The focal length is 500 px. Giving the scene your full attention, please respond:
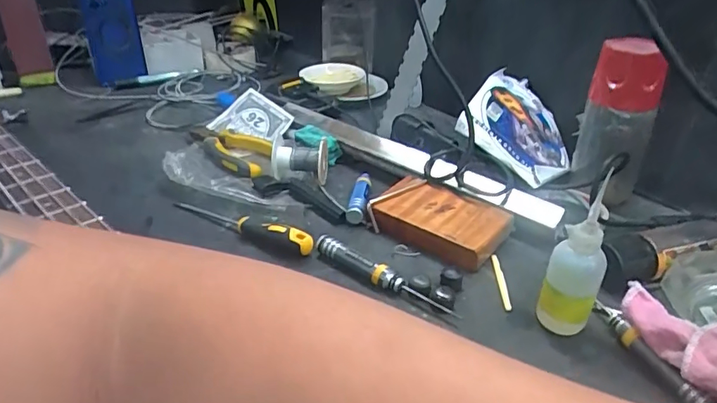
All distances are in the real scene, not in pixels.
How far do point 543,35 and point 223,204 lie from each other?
1.383ft

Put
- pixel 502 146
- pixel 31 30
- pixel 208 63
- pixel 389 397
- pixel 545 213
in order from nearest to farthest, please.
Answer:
pixel 389 397
pixel 545 213
pixel 502 146
pixel 31 30
pixel 208 63

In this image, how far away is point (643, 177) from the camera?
543 mm

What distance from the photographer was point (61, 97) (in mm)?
799

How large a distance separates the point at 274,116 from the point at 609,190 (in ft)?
1.391

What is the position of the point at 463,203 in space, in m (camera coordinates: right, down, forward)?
(0.102, 0.002, 0.484)

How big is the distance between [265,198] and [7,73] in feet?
2.016

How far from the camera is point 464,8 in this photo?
25.97 inches

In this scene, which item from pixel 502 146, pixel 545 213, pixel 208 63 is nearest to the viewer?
pixel 545 213

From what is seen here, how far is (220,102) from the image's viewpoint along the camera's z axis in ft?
2.481

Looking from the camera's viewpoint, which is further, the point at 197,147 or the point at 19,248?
the point at 197,147

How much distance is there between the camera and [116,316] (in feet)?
0.580

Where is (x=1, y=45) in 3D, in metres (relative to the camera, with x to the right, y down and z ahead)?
(-0.583, -0.255, 0.815)

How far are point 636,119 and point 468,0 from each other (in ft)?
0.907

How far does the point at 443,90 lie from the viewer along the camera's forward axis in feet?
2.345

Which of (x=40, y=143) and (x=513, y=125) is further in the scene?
(x=40, y=143)

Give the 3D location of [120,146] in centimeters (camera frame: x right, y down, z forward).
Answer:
(-31.2, -7.2, 65.5)

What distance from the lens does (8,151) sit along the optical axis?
19.33 inches

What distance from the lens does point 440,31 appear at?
2.136 ft

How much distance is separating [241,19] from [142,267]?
0.840 m

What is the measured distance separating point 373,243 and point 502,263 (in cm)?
12.1

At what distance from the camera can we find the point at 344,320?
0.594ft

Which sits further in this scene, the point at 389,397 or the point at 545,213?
the point at 545,213
